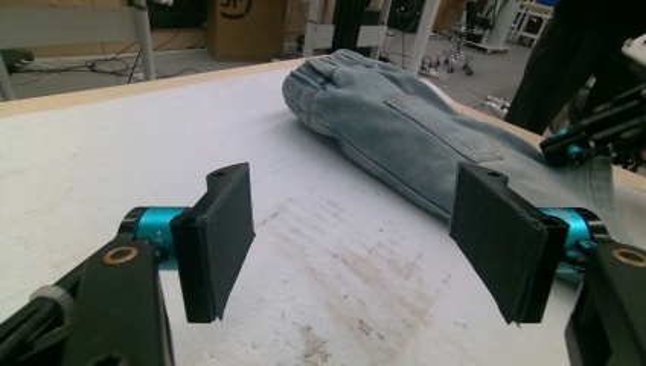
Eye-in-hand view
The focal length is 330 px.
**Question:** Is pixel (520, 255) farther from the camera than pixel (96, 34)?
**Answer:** nope

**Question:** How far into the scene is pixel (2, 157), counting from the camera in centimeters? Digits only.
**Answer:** 24.5

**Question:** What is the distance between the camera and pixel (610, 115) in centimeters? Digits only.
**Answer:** 33.3

